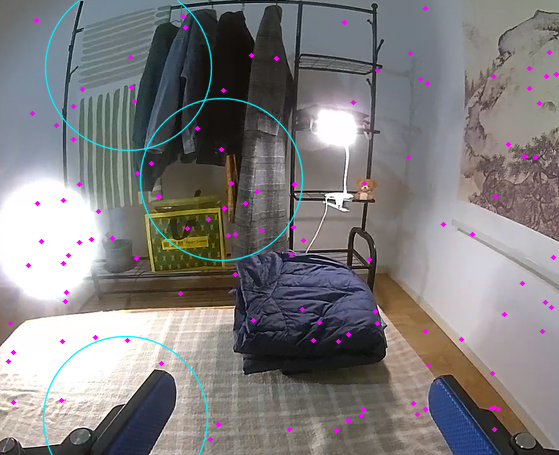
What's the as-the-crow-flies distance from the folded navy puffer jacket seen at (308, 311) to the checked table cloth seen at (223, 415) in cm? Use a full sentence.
The distance separating the folded navy puffer jacket seen at (308, 311) and the checked table cloth seen at (223, 415) is roughly 25.7 cm.
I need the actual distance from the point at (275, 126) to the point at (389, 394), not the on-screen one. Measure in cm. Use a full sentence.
The distance separating the point at (275, 126) and the point at (389, 394) is roughly 89.3 cm.
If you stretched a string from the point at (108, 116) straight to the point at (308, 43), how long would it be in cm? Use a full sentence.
From the point at (108, 116) to the point at (308, 43) it is 93.8 cm.
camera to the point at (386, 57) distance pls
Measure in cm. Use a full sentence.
Seen from the camera, the point at (386, 57) lies at a depth of 148.2 cm.
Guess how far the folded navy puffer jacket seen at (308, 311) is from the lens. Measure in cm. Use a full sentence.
The z-distance from the camera to the folded navy puffer jacket seen at (308, 311) is 58.3 cm.
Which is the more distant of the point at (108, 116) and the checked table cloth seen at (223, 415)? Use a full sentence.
In this photo, of the point at (108, 116) and the checked table cloth seen at (223, 415), the more distant one is the point at (108, 116).
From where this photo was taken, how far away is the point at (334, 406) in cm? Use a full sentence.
From where the picture was taken, the point at (334, 406) is about 48.2 cm away.
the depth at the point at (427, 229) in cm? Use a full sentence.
The point at (427, 229) appears at a camera distance of 149.8 cm.
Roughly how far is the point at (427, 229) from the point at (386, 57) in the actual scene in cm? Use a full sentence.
distance from the point at (427, 229) to the point at (386, 57) is roughly 99.7 cm
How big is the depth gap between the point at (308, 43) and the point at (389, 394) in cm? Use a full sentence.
The distance from the camera to the point at (308, 43) exceeds that to the point at (389, 394) by 72.3 cm.
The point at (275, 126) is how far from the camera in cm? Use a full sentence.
The camera's distance to the point at (275, 126) comes out to 104.2 cm.
